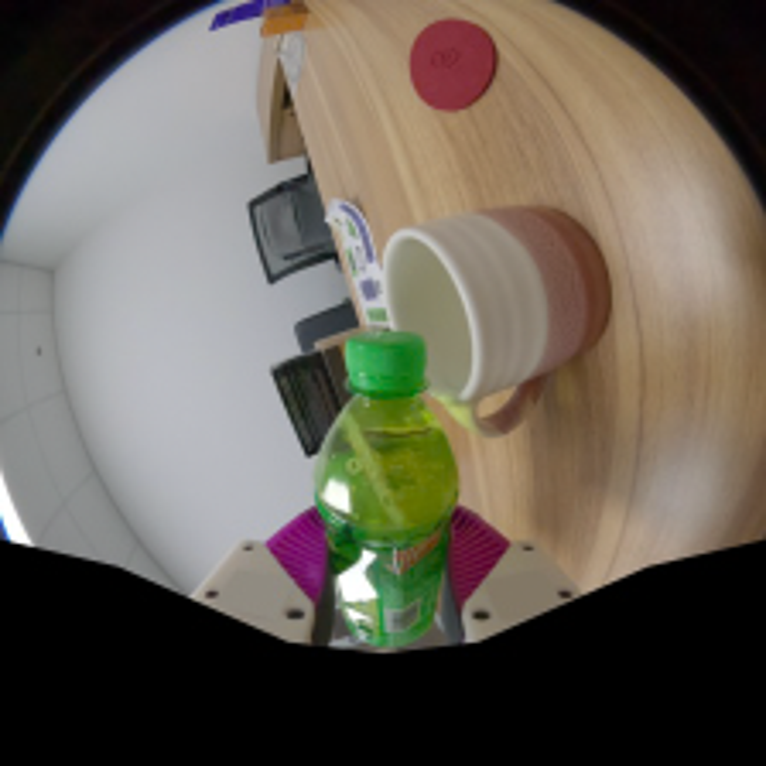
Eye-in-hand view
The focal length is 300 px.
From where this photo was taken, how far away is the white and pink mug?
9.1 centimetres.
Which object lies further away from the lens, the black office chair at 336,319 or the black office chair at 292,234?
The black office chair at 336,319.
